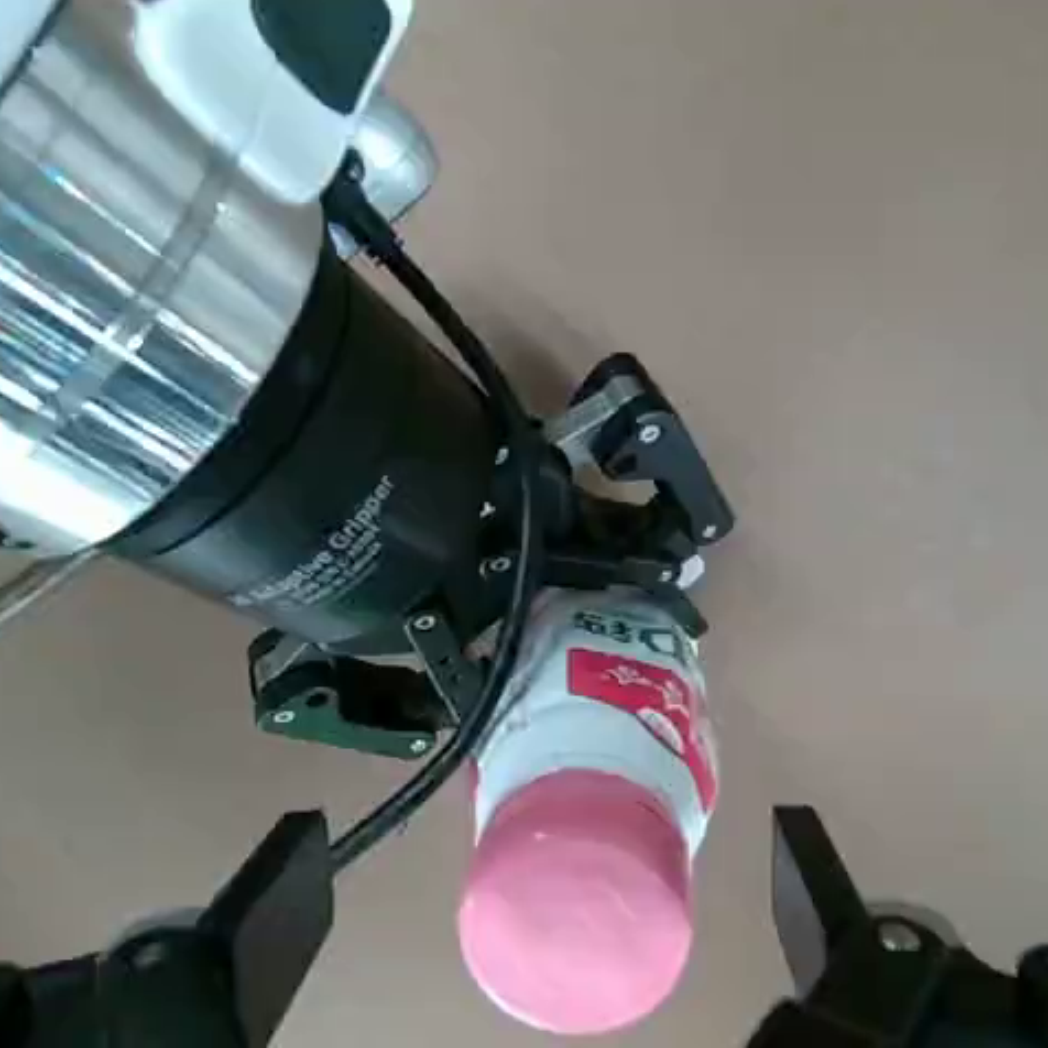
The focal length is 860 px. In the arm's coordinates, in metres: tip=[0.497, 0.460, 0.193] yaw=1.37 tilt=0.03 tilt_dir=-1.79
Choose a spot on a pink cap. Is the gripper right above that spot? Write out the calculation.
Pink cap: at (573, 914)
Where the gripper would land: (557, 821)
Gap right in the image ≈ 0.004 m
Gap up in the image ≈ -0.009 m
Image right, in the arm's axes = (cos(yaw), sin(yaw)) = (cos(1.37), sin(1.37)) = (0.199, 0.980)
Image up, in the arm's axes = (-sin(yaw), cos(yaw)) = (-0.980, 0.199)
Move = gap right * image right + gap up * image up = 0.004 * (0.199, 0.980) + (-0.009) * (-0.980, 0.199) = (0.010, 0.002) m
New position = tip + move = (0.497, 0.460) + (0.010, 0.002) = (0.507, 0.462) m
Distance to move = sqrt(0.010^2 + 0.002^2) = 0.010 m
Lined up (within 0.02 m)? 0.010 < 0.02, so yes
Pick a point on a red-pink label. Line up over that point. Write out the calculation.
Red-pink label: at (641, 690)
Where the gripper would land: (557, 821)
Gap right in the image ≈ 0.016 m
Gap up in the image ≈ 0.013 m
Image right, in the arm's axes = (cos(yaw), sin(yaw)) = (cos(1.37), sin(1.37)) = (0.199, 0.980)
Image up, in the arm's axes = (-sin(yaw), cos(yaw)) = (-0.980, 0.199)
Move = gap right * image right + gap up * image up = 0.016 * (0.199, 0.980) + 0.013 * (-0.980, 0.199) = (-0.010, 0.018) m
New position = tip + move = (0.497, 0.460) + (-0.010, 0.018) = (0.487, 0.478) m
Distance to move = sqrt((-0.010)^2 + 0.018^2) = 0.021 m
Lined up before moving (within 0.02 m)? 0.021 >= 0.02, so no
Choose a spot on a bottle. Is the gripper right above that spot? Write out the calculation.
Bottle: at (597, 771)
Where the gripper would land: (557, 821)
Gap right in the image ≈ 0.007 m
Gap up in the image ≈ 0.006 m
Image right, in the arm's axes = (cos(yaw), sin(yaw)) = (cos(1.37), sin(1.37)) = (0.199, 0.980)
Image up, in the arm's axes = (-sin(yaw), cos(yaw)) = (-0.980, 0.199)
Move = gap right * image right + gap up * image up = 0.007 * (0.199, 0.980) + 0.006 * (-0.980, 0.199) = (-0.004, 0.008) m
New position = tip + move = (0.497, 0.460) + (-0.004, 0.008) = (0.493, 0.468) m
Distance to move = sqrt((-0.004)^2 + 0.008^2) = 0.009 m
Lined up (within 0.02 m)? 0.009 < 0.02, so yes
